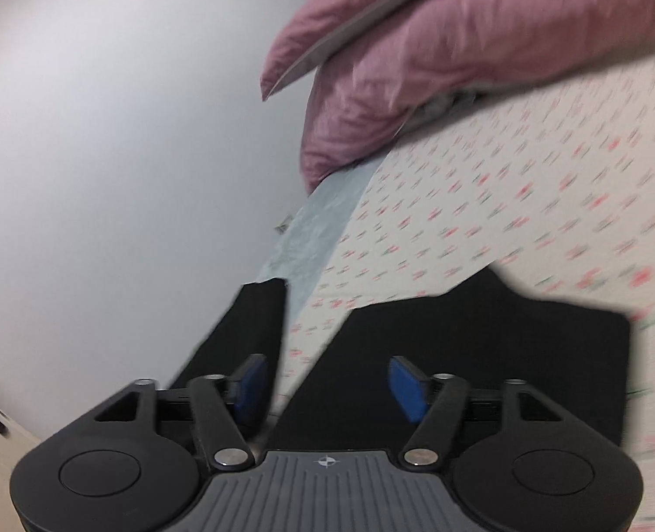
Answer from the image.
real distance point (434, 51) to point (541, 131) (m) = 0.216
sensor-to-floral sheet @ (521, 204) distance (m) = 0.247
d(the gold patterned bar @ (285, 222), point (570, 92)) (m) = not in frame
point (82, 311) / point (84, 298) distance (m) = 0.040
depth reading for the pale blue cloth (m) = 0.556
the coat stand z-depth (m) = coat stand not visible
